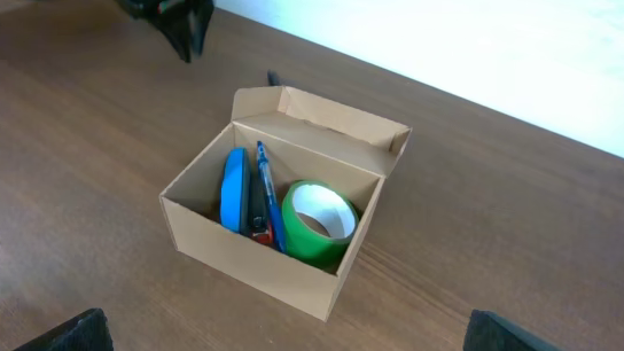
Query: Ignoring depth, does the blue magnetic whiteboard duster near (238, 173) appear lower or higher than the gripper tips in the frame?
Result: higher
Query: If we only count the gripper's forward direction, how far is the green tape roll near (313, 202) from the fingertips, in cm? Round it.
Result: 32 cm
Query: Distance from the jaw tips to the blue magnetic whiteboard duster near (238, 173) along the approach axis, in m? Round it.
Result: 0.32 m
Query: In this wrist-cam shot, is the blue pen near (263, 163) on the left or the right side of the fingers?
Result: left
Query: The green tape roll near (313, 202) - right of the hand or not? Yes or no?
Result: yes
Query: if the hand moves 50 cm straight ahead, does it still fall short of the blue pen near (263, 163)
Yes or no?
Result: no
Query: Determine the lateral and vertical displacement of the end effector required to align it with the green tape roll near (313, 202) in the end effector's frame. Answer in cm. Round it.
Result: right: 2 cm, down: 12 cm
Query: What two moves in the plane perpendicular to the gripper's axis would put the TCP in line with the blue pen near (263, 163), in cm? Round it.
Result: left: 3 cm, down: 8 cm
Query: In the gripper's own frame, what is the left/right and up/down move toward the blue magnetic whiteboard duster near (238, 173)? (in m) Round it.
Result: left: 0.06 m, down: 0.09 m
